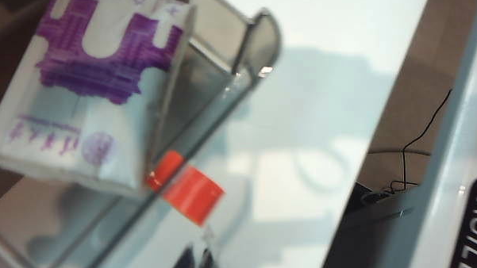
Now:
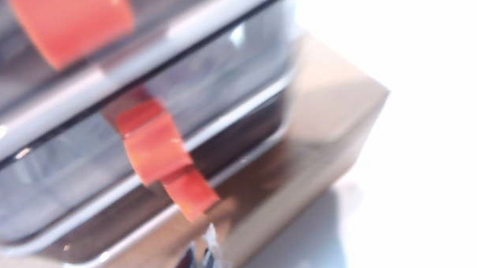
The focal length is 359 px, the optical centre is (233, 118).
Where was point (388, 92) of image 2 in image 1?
out of view
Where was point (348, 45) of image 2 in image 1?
out of view
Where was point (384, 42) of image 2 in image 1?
out of view
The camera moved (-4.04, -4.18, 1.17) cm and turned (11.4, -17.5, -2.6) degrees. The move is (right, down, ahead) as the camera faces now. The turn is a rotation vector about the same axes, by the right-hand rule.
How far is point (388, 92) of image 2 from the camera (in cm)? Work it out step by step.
Match in image 1: out of view, so can't triangulate
Depth by eye: about 19.5 cm
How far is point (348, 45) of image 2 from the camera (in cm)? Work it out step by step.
Match in image 1: out of view, so can't triangulate
Depth by eye: about 31.7 cm
